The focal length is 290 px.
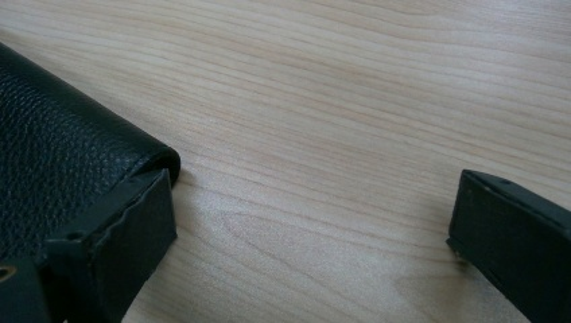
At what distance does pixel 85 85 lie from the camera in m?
0.13

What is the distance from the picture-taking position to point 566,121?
11.5 centimetres

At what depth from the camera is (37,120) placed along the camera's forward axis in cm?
9.6

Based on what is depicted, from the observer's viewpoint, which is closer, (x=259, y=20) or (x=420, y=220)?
(x=420, y=220)

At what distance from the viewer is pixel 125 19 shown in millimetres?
145

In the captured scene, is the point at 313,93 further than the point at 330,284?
Yes

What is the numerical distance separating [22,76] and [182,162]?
2.47 inches

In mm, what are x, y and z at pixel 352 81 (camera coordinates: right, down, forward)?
(29, -34, 126)

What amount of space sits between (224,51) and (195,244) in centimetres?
8.7

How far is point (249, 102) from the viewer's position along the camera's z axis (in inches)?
4.76

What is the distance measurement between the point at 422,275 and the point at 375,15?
122 millimetres

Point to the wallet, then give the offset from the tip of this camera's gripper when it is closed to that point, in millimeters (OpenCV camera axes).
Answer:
(54, 167), offset (-71, -5, -33)

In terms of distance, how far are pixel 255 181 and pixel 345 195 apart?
0.106 ft

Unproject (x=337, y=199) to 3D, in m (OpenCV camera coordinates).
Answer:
(0.018, 0.013, 0.102)

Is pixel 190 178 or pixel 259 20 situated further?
pixel 259 20

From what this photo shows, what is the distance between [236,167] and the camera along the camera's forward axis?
0.353 ft

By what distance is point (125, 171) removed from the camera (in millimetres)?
78

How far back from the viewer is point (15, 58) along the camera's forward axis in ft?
0.33
